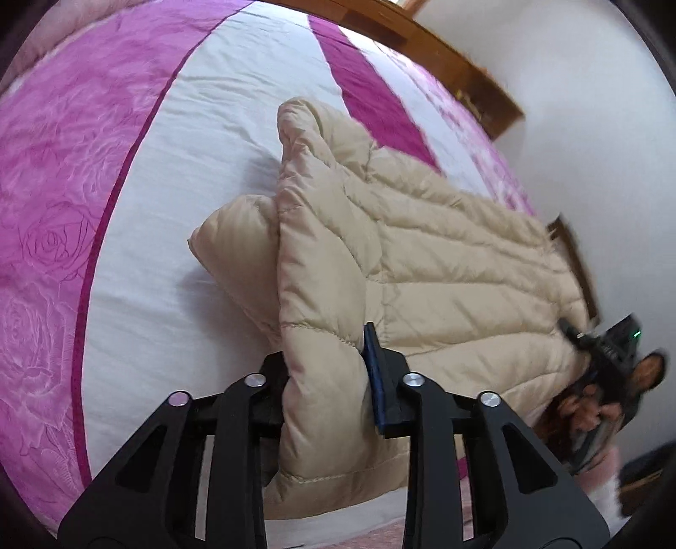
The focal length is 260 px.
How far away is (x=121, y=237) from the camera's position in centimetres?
13.5

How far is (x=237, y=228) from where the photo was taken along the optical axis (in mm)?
104

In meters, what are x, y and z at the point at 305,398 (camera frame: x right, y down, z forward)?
(-0.008, 0.037, 0.067)

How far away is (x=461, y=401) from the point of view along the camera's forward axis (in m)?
0.071

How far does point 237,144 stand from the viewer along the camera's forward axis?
22.1 centimetres

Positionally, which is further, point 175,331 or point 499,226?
point 499,226

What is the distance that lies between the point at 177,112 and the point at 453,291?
0.331 m

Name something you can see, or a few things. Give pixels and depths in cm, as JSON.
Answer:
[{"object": "beige puffer jacket", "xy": [401, 253], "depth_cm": 17.5}, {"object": "pink-and-white bedspread", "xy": [177, 169], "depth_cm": 18.1}]

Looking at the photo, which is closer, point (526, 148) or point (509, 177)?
point (509, 177)

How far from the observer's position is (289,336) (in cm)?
8.0

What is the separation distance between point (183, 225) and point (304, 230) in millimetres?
121

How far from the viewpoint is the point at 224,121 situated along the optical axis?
0.229 m

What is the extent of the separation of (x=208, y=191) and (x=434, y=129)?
1.728 feet

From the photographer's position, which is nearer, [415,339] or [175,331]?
[175,331]

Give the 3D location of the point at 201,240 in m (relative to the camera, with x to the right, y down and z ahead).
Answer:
(-0.063, -0.014, 0.109)

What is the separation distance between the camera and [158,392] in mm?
110

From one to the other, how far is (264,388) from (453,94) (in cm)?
244.9

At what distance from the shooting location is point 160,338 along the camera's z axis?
0.412ft
